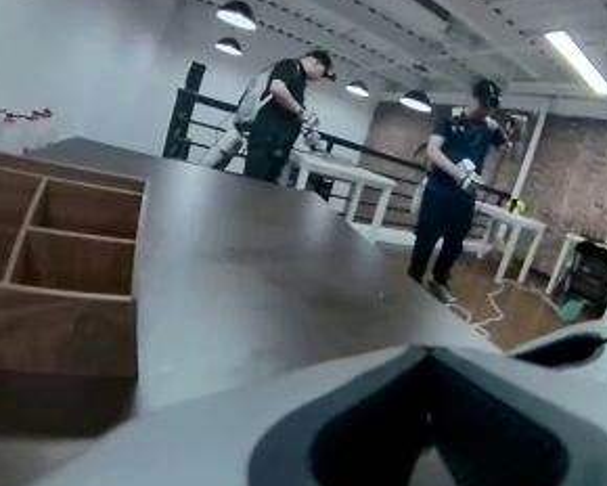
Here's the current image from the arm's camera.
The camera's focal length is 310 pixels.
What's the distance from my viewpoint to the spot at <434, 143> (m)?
I'd say 1.793 meters.
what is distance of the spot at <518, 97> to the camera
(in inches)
Depth: 147.1 inches.
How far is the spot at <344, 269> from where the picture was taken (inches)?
That's 21.6 inches.
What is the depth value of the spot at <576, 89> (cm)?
About 265.5 centimeters from the camera.
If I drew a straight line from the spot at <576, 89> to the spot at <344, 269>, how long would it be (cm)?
Looks like 438.3 centimeters.
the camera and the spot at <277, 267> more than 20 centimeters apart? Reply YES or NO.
YES
